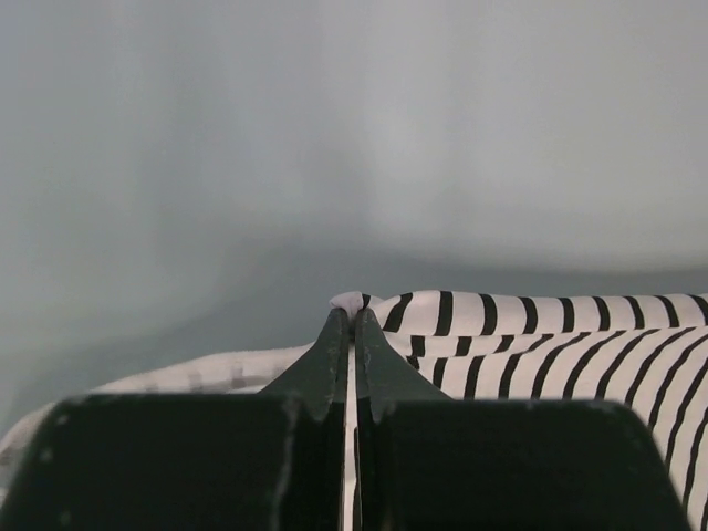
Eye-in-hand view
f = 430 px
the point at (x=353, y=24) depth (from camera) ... 6.4 inches
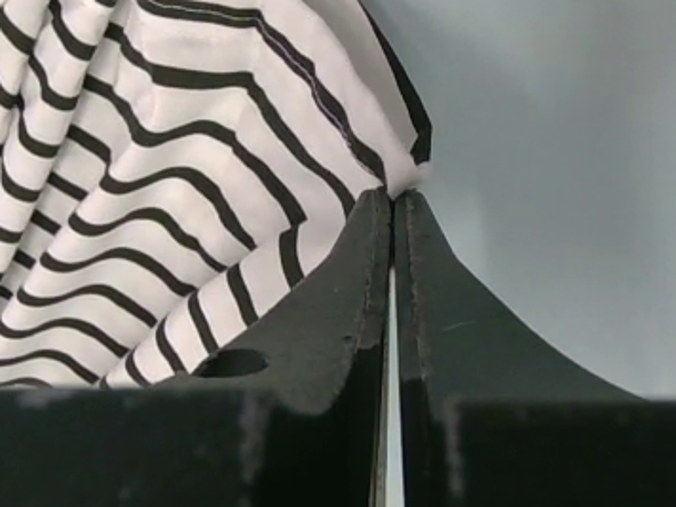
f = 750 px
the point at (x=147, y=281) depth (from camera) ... 10.0 inches
